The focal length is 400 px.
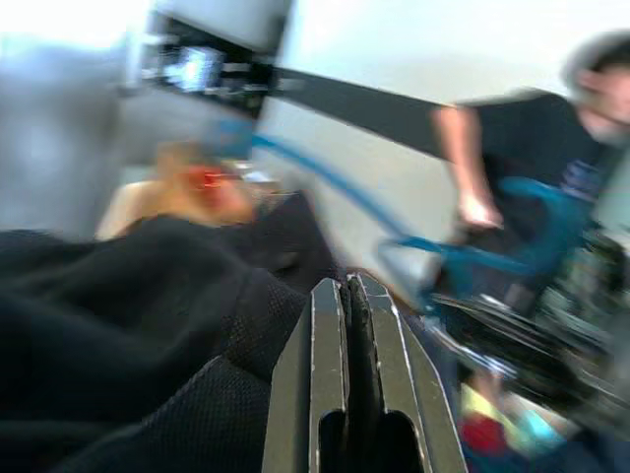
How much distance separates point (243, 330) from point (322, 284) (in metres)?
0.026

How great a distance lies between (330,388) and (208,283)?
0.061m

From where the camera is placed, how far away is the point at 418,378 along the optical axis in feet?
0.221

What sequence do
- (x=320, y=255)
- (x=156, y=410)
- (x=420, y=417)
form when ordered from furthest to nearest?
(x=320, y=255)
(x=156, y=410)
(x=420, y=417)

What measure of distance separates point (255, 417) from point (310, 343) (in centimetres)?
2.6

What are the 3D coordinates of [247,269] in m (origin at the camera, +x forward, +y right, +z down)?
(0.113, -0.020, 0.010)

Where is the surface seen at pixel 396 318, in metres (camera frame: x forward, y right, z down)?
(0.079, 0.015, 0.016)

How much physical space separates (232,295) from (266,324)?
13 millimetres

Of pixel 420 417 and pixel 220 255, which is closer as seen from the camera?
pixel 420 417

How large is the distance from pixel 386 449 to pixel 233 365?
4.3cm

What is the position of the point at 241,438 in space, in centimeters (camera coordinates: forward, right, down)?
(8.2, -1.6, 4.2)

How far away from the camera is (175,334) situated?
106 mm

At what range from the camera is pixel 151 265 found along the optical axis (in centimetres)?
12.1

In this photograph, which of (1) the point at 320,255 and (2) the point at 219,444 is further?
(1) the point at 320,255

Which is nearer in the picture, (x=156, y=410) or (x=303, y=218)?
(x=156, y=410)

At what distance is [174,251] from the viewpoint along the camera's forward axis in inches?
4.81

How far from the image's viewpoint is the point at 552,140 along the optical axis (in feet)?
2.944

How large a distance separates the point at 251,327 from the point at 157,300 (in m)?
0.035

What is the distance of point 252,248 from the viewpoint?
133 millimetres

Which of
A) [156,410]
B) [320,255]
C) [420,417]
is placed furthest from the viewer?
[320,255]

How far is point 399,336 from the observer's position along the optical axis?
75 millimetres

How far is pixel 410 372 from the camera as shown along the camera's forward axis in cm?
6.8

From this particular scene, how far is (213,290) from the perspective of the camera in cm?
11.0
